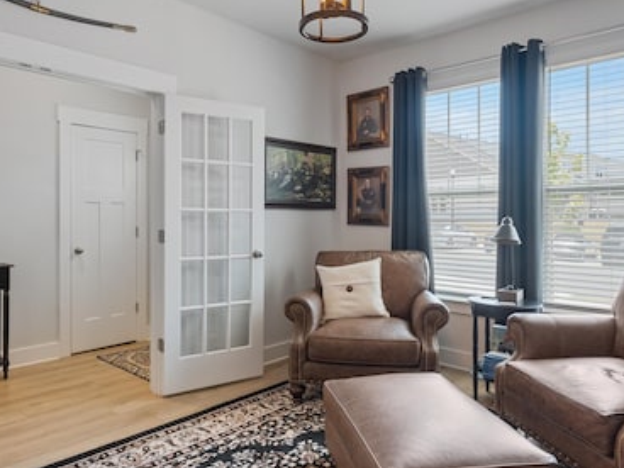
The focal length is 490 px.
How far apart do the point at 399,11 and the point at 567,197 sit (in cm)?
175

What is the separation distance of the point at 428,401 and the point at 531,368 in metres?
0.70

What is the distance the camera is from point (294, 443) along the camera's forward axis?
259cm

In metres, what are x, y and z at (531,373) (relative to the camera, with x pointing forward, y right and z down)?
(2.36, 1.05, 0.67)

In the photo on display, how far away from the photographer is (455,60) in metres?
3.79

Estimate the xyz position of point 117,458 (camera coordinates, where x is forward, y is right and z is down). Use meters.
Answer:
(2.45, -0.96, 1.10)

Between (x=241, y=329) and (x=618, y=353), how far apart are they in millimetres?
2410

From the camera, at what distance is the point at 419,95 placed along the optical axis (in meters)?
3.91

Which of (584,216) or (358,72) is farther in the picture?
(358,72)

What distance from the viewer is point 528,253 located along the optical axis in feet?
10.9

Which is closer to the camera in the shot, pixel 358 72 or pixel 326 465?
pixel 326 465

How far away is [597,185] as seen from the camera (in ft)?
10.4

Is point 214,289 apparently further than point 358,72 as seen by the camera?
No

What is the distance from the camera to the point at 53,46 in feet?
8.83

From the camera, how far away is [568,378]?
7.40ft

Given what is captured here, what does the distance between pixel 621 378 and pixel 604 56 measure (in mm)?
2029

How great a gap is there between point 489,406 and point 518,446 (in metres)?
1.49

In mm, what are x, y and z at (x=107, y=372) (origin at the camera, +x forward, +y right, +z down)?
(3857, -1595, 1074)

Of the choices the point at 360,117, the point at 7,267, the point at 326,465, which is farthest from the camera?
the point at 360,117

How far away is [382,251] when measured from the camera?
3870 mm

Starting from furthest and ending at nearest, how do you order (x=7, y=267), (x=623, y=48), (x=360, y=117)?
(x=360, y=117) > (x=7, y=267) > (x=623, y=48)

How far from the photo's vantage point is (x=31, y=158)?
4055mm

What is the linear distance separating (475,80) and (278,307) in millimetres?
2403
